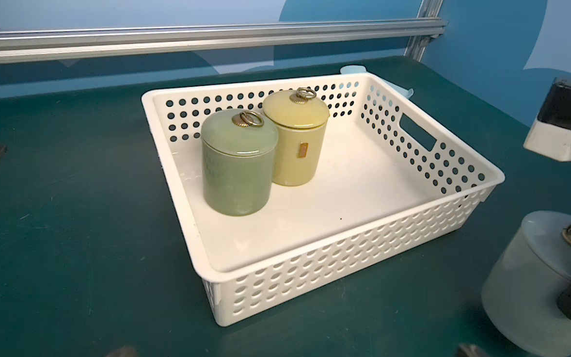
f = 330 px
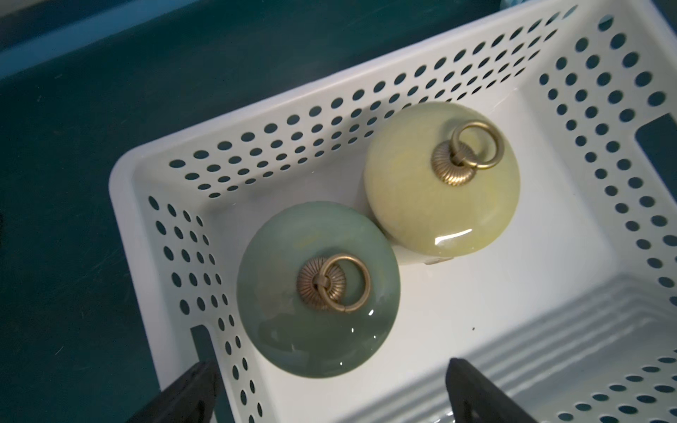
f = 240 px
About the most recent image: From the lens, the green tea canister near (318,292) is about 10.2cm away.
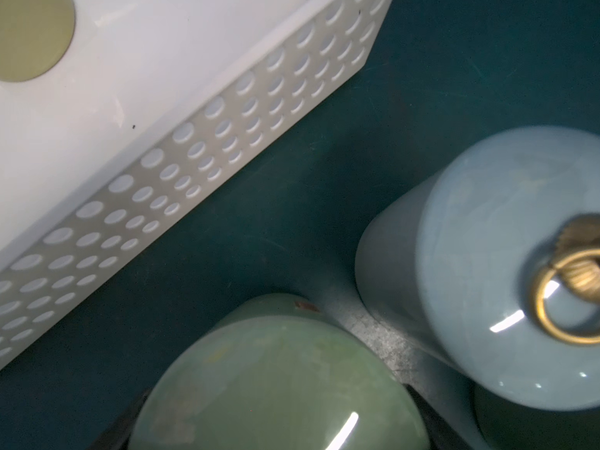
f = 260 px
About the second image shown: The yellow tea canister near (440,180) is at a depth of 11.1cm.
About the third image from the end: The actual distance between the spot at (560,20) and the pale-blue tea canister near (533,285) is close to 57.6cm.
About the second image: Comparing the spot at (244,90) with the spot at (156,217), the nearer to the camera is the spot at (156,217).
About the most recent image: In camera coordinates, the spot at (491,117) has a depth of 17.8cm.
